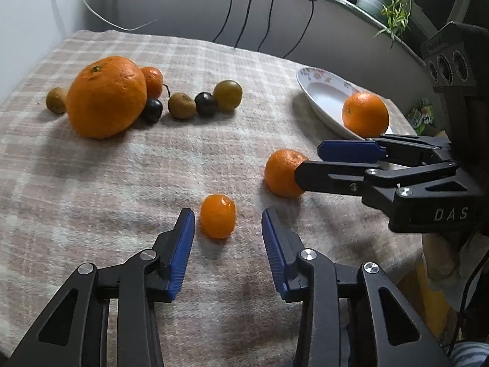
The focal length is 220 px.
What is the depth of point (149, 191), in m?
0.145
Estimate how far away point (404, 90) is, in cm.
62.6
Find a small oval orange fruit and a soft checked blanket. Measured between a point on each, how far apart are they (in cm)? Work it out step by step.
Small oval orange fruit: pixel (218, 216), depth ~ 12.9 cm
Soft checked blanket: pixel (58, 189), depth ~ 12.0 cm
Gap in the image plane ~ 11.9 cm
Depth gap = 12.9 - 12.0 = 0.9 cm
Total distance = sqrt(gap in the image plane**2 + depth gap**2) = sqrt(11.9**2 + 0.9**2) = 11.9 cm
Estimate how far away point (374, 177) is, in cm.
9.0
